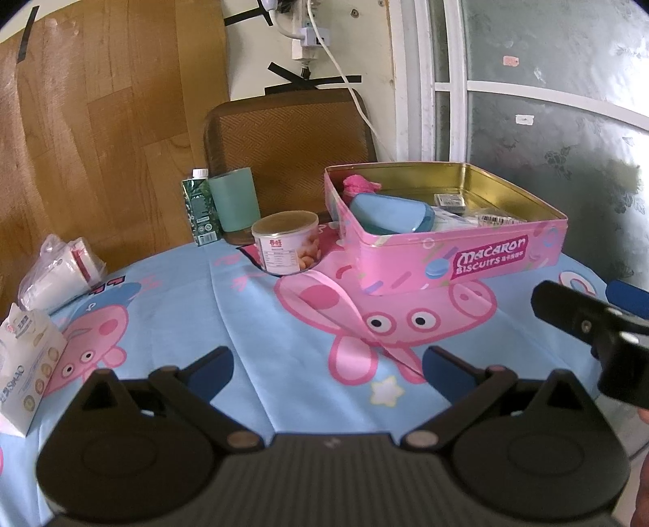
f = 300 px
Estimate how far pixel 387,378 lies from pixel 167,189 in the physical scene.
about 50.7 cm
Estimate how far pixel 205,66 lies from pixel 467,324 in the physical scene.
about 57.4 cm
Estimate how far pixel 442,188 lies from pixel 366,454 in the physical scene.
about 61.9 cm
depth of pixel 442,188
about 58.5 cm
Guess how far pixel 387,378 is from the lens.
about 23.0 cm
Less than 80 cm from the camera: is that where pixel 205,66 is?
yes
